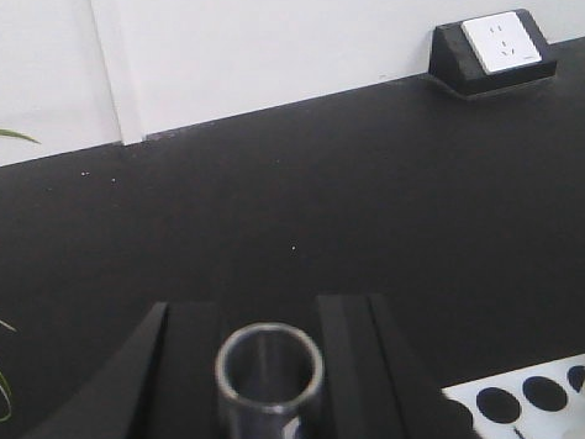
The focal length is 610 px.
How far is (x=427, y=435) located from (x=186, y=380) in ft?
0.119

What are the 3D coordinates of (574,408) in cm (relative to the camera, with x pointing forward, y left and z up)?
(34.5, -15.2, -10.2)

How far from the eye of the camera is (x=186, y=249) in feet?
1.943

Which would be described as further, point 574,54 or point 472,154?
point 574,54

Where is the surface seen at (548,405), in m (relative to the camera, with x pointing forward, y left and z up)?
(0.348, -0.140, -0.101)

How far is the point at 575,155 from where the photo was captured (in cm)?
70.3

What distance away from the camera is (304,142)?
2.440 feet

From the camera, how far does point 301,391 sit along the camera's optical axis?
0.339 feet

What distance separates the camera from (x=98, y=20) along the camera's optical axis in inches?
26.06

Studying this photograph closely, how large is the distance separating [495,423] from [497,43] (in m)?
0.629

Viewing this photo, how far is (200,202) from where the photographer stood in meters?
0.652

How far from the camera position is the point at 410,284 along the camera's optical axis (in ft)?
1.808

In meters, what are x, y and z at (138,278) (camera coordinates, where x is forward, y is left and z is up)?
(0.564, 0.142, -0.054)

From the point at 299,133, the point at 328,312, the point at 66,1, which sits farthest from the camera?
the point at 299,133

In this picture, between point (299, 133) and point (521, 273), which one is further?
point (299, 133)

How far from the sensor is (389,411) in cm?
8.8

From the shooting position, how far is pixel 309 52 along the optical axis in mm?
793

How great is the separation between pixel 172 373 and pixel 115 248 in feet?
1.719

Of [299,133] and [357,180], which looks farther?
[299,133]

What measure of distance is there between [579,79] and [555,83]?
34mm

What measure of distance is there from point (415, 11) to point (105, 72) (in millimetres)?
416

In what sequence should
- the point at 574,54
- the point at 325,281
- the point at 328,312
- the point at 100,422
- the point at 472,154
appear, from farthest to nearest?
the point at 574,54 → the point at 472,154 → the point at 325,281 → the point at 328,312 → the point at 100,422

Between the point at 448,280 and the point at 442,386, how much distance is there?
0.374 ft
